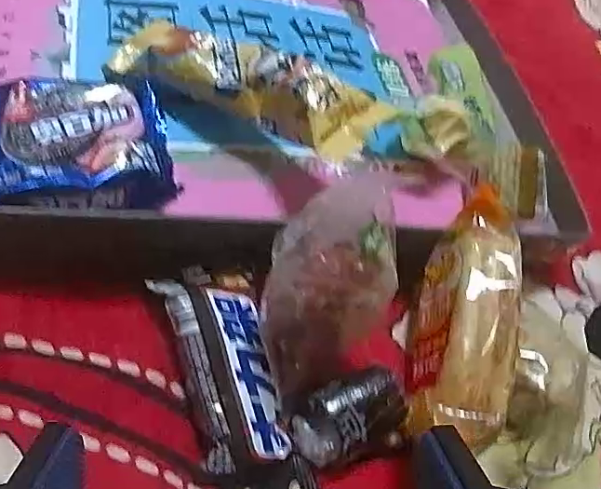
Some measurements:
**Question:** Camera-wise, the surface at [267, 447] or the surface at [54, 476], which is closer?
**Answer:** the surface at [54, 476]

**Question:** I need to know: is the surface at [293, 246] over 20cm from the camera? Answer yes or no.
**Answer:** no

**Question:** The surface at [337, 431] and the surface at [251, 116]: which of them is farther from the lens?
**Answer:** the surface at [251, 116]

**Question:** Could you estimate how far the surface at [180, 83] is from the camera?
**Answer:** approximately 22cm

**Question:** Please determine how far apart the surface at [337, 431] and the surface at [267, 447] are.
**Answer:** approximately 2cm

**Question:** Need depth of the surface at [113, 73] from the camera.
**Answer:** approximately 23cm

